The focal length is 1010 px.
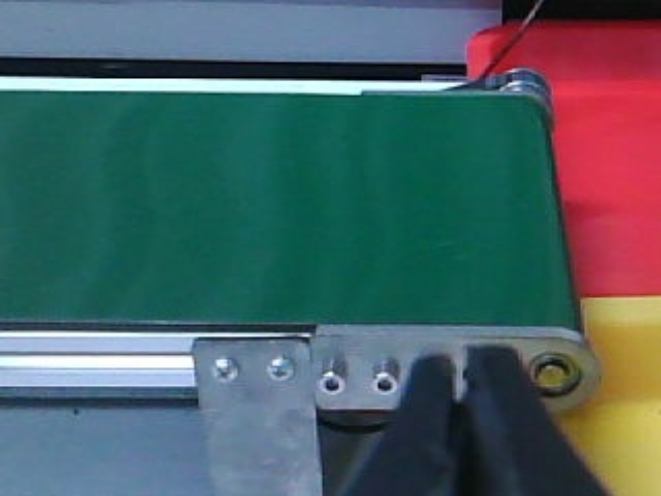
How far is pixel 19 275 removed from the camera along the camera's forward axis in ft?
1.06

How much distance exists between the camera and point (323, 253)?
0.32 meters

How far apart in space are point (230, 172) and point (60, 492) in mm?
117

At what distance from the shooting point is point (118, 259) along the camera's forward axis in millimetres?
328

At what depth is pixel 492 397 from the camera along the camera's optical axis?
99 mm

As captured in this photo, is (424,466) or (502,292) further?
(502,292)

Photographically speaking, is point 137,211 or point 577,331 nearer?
point 577,331

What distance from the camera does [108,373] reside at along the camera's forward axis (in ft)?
1.00

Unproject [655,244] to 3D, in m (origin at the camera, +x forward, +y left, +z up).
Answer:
(0.435, -0.142, 0.001)

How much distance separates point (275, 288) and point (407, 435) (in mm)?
218

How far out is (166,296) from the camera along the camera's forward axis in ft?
1.02

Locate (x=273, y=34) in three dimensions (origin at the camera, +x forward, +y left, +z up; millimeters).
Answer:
(591, 33, 124)

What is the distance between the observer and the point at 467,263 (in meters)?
0.32

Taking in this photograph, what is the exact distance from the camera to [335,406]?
301 millimetres

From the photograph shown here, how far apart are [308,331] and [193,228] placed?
0.221 feet

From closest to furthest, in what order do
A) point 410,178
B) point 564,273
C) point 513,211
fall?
point 564,273 → point 513,211 → point 410,178

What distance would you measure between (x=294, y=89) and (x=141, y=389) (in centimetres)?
30.5

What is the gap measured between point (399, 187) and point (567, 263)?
7.0 centimetres

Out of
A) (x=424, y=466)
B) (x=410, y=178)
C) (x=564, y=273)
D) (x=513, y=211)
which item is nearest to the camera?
(x=424, y=466)

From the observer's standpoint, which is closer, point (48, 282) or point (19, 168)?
point (48, 282)

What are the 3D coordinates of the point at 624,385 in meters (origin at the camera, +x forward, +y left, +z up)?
(0.353, -0.103, -0.048)

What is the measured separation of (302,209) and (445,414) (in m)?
0.25

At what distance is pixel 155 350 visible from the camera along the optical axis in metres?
0.30
